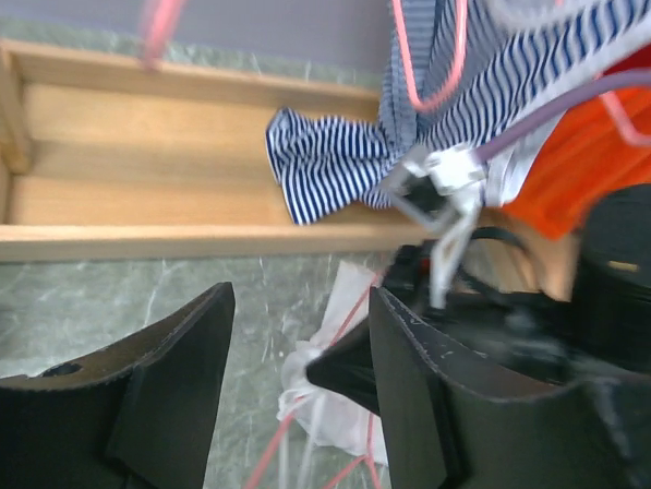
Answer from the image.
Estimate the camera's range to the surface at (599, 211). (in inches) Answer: approx. 6.5 inches
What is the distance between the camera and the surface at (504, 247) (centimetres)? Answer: approx. 62.3 centimetres
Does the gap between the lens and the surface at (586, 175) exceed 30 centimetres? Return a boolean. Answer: true
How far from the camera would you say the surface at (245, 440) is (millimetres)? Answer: approx. 425 millimetres
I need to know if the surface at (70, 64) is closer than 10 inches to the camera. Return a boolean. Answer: false
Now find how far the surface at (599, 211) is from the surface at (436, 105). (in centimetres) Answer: approx. 30.7 centimetres
